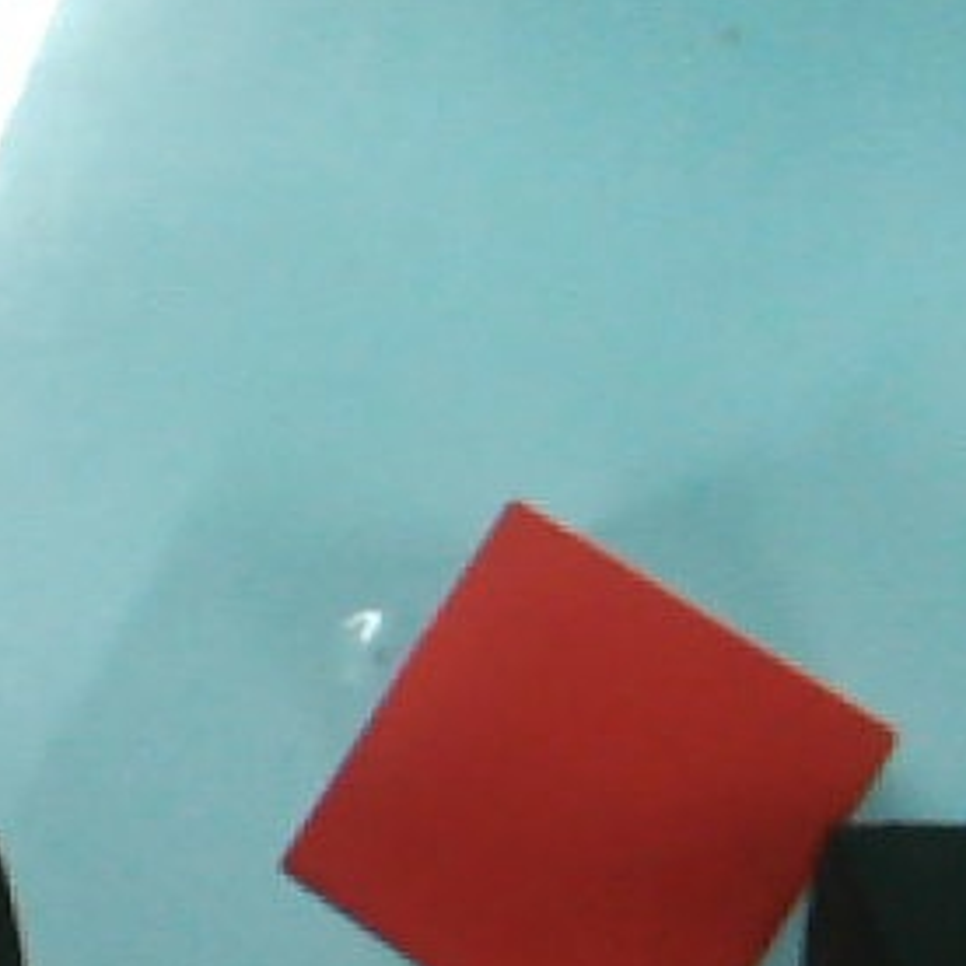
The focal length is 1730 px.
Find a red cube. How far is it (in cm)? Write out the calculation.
Location: (593, 803)
Edge pixels: (390, 689), (778, 932)
Apparent size = √((778 - 390)² + (932 - 689)²) = 458 px
True size ≈ 3.5 cm
Depth = focal length · true size / apparent size = 1730 · 3.5 / 458 = 13.2 cm
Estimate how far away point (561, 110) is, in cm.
18.8
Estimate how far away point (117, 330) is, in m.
0.193
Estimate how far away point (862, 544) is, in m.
0.176
